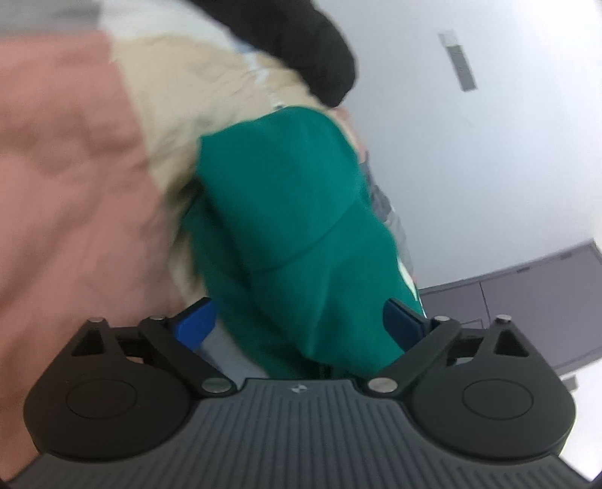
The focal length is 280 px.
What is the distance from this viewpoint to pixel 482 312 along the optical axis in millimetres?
1624

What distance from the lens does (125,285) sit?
0.401 feet

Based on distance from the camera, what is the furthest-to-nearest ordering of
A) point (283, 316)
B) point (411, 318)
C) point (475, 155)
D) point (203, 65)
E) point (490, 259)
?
1. point (490, 259)
2. point (475, 155)
3. point (203, 65)
4. point (283, 316)
5. point (411, 318)

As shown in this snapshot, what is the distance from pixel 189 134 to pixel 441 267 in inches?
84.73

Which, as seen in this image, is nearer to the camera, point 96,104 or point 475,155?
point 96,104

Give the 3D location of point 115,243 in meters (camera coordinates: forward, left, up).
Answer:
(0.123, 0.096, -0.003)

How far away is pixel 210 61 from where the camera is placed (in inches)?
9.28

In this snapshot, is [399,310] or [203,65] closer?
[399,310]

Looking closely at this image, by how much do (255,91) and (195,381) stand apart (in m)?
0.320

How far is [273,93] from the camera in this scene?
34.2 cm

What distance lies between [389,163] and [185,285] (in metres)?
1.725

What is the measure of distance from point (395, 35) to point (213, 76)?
155.4 centimetres

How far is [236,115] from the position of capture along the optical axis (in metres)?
0.242

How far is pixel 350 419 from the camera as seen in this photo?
4.9cm

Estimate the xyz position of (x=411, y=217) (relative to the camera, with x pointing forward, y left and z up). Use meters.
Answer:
(1.837, -0.756, 0.136)

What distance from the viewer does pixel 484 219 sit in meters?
1.671

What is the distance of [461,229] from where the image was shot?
1764 mm

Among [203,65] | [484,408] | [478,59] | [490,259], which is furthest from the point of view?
[490,259]

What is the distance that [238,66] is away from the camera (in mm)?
287

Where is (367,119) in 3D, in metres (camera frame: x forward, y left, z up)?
(1.577, -0.403, 0.717)

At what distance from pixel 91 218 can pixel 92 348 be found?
6.9cm

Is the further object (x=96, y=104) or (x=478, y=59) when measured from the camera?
(x=478, y=59)

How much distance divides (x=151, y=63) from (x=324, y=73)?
362mm
